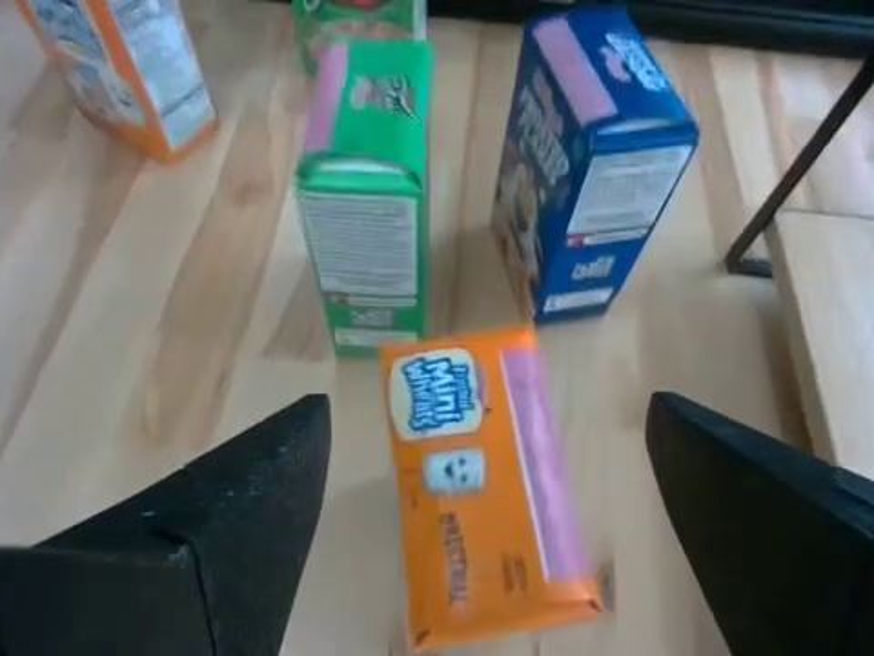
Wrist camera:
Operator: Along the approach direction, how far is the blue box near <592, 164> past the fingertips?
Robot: 4.4 inches
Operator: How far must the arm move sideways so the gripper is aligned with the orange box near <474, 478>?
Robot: left by 0.2 inches
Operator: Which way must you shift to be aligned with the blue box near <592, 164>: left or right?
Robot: right
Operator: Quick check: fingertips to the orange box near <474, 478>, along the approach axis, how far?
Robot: 0.7 inches
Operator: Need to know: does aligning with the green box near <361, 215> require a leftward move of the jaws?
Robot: yes
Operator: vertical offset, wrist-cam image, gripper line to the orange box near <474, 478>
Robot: down by 0.9 inches
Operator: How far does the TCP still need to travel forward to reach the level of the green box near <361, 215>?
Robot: 3.8 inches
